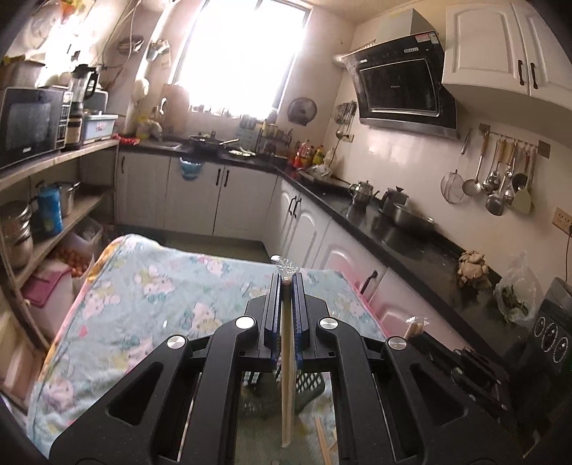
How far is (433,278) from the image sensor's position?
52.0 cm

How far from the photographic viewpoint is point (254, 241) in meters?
1.87

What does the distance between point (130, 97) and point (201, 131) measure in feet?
2.57

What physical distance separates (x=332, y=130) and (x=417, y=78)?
4.026 feet

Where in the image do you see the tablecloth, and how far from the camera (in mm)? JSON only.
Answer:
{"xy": [143, 304], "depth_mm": 394}

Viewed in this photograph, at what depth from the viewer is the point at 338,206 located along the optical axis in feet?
3.24

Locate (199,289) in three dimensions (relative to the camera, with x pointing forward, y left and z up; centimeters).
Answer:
(50.3, 21.2, -15.3)

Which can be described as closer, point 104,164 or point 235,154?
point 104,164

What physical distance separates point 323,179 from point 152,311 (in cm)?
125.0

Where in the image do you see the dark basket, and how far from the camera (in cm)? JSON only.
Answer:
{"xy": [307, 388], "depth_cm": 24.9}

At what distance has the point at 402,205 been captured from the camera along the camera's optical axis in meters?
1.05

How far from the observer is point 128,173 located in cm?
127.6

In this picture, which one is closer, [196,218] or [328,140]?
[196,218]

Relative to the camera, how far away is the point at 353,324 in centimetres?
53.9

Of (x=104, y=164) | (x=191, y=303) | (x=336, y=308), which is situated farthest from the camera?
(x=104, y=164)

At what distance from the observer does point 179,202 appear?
151.3 centimetres

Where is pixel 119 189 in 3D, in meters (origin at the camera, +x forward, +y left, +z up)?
(1.293, 1.248, 0.292)

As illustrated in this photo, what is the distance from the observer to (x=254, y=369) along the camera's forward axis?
6.4cm

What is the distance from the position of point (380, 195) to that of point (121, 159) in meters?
1.86
